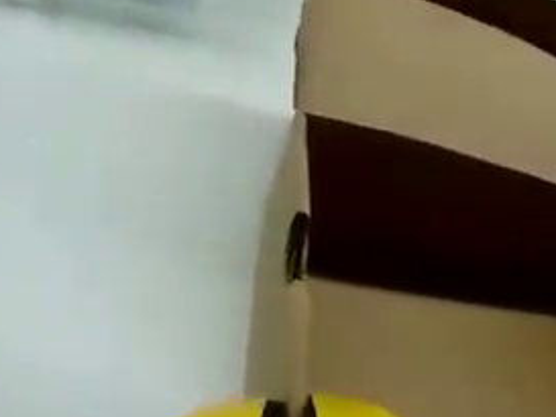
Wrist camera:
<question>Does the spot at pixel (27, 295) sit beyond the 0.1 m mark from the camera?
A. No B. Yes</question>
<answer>B. Yes</answer>
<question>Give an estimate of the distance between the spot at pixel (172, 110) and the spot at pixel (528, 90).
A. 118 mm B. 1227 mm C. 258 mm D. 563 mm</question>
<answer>C. 258 mm</answer>
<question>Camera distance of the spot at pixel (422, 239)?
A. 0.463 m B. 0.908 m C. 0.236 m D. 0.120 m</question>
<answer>C. 0.236 m</answer>
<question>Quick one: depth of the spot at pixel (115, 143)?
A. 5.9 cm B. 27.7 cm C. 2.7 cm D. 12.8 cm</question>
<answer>B. 27.7 cm</answer>
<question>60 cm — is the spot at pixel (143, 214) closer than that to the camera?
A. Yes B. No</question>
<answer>A. Yes</answer>
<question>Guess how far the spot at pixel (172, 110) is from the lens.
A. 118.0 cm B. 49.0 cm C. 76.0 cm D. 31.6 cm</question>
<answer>D. 31.6 cm</answer>
